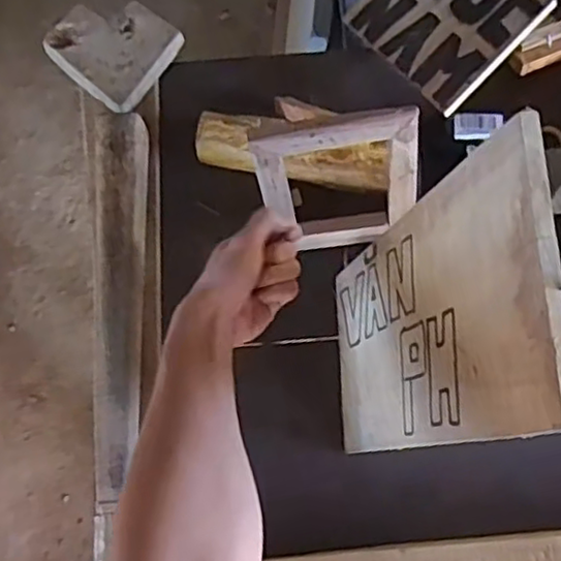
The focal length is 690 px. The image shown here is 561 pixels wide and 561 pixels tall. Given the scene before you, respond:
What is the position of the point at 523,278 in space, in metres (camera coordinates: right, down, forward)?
(0.134, -0.001, 0.375)

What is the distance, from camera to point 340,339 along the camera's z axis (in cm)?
67.9

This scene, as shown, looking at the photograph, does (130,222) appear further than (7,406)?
No

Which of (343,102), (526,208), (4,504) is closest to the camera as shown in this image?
(526,208)

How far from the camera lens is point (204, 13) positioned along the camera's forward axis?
1567 mm

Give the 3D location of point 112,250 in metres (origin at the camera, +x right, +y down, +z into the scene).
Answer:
(-0.159, -0.028, 0.660)

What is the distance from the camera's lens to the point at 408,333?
0.523 m

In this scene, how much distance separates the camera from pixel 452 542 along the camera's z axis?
1.989 ft

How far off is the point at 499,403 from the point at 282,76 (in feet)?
1.704

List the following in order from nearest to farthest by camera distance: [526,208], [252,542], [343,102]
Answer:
[526,208]
[252,542]
[343,102]

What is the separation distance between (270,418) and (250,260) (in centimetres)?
17.3

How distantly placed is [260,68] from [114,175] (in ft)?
0.820

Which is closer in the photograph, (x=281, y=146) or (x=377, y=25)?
(x=281, y=146)

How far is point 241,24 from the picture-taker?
154.4 centimetres

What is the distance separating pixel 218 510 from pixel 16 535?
1122 millimetres

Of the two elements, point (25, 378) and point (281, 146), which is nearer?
point (281, 146)

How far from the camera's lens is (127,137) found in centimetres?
68.8

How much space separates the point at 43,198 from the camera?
4.928ft

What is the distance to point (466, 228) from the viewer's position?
435mm

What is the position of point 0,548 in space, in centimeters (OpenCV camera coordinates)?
(-54.2, 51.8, 134.5)

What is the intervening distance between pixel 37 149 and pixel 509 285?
1.360 m

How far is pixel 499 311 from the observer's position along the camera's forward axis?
39.6 cm
